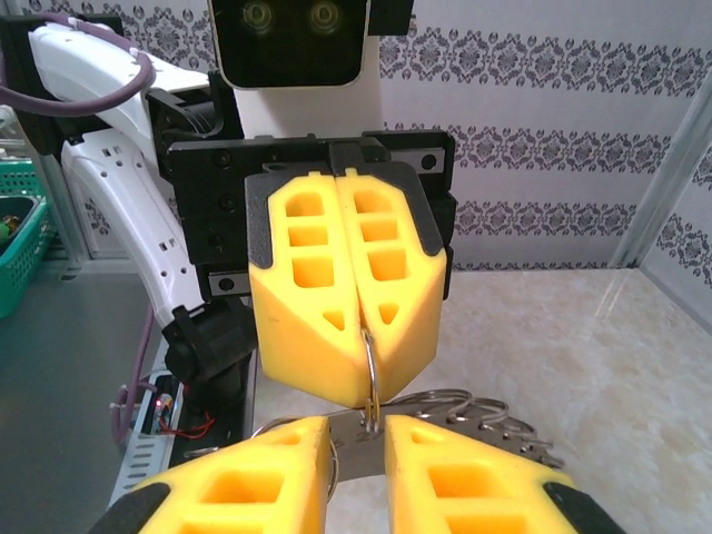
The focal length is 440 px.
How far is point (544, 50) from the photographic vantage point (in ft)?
2.099

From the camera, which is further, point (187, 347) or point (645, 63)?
point (645, 63)

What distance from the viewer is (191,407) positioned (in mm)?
486

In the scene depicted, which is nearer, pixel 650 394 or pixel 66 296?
pixel 650 394

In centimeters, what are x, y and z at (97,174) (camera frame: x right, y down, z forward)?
(-24.4, -9.2, 40.8)

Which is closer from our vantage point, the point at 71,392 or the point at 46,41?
the point at 46,41

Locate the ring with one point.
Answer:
(467, 411)

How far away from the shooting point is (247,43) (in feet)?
0.405

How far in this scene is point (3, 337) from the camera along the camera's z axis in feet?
1.854

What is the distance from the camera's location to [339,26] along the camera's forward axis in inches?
4.96

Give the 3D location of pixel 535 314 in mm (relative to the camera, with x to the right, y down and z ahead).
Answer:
(286, 68, 695)

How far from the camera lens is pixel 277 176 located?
0.132m

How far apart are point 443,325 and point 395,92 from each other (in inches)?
13.93

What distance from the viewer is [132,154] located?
42.8cm

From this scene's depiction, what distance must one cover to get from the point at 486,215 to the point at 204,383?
56.9 cm

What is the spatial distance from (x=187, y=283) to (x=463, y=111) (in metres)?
0.491

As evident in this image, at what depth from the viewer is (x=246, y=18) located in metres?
0.119

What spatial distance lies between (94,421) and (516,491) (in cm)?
53.9
